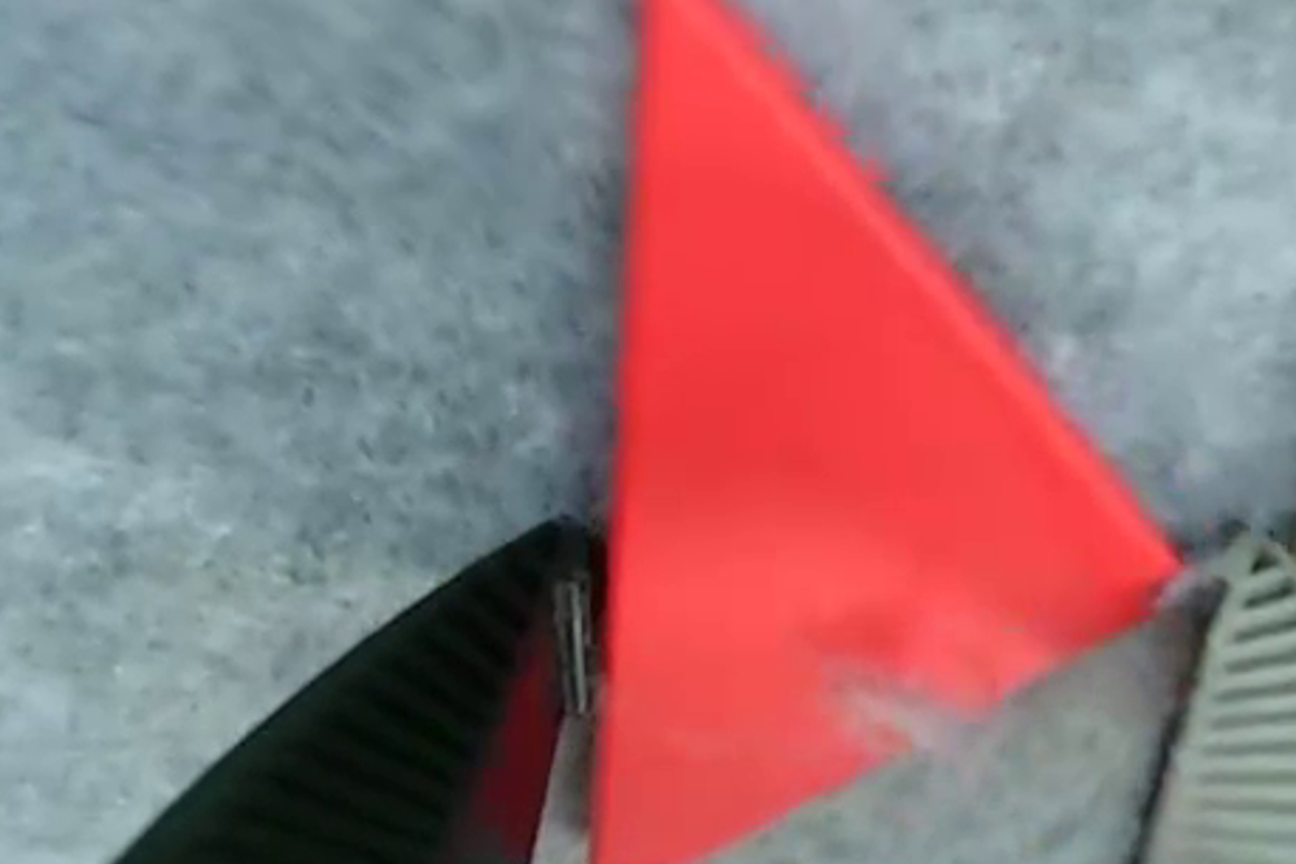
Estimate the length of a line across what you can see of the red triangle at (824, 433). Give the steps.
True size ≈ 4.5 cm
Edges: (619, 422), (1092, 448)
Size in pixels = √((1092 - 619)² + (448 - 422)²) = 474 px
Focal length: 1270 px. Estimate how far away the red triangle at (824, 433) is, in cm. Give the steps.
Depth = focal length × true size / size in pixels = 1270 × 4.5 / 474 = 12.1 cm
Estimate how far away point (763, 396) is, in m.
0.12
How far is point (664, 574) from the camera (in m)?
0.12
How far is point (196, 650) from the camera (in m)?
0.14
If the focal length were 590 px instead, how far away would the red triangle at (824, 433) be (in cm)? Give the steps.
Depth = focal length × true size / size in pixels = 590 × 4.5 / 474 = 5.6 cm
